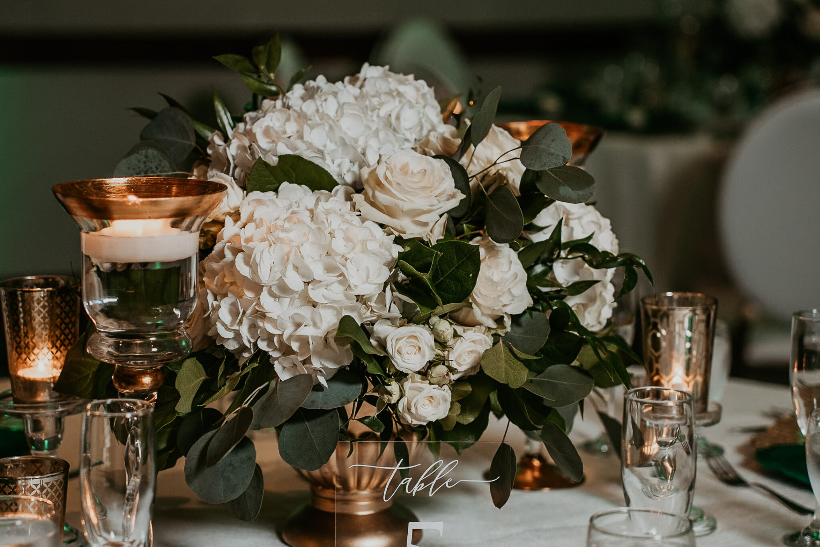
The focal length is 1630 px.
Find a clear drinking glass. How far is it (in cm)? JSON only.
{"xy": [819, 390], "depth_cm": 134.7}
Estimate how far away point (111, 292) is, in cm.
114.7
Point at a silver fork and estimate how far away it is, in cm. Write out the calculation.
Location: (739, 481)
Edges: (704, 459), (812, 513)
Size in the image = √((812 − 704)² + (513 − 459)²) = 121 px
Physical size ≈ 10.7 cm
Distance = focal length × physical size / size in the image = 1630 × 10.7 / 121 = 144.1 cm
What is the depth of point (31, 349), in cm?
127.6
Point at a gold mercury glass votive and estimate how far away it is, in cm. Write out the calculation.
Location: (682, 347)
Edges: (667, 292), (701, 425)
Size in the image = √((701 − 667)² + (425 − 292)²) = 137 px
Physical size ≈ 11.6 cm
Distance = focal length × physical size / size in the image = 1630 × 11.6 / 137 = 138.0 cm
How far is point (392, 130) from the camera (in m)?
1.254
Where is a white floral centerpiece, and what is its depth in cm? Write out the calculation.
Location: (379, 275)
Edges: (203, 271), (634, 283)
Size in the image = √((634 − 203)² + (283 − 271)²) = 431 px
Physical size ≈ 32.0 cm
Distance = focal length × physical size / size in the image = 1630 × 32.0 / 431 = 121.0 cm
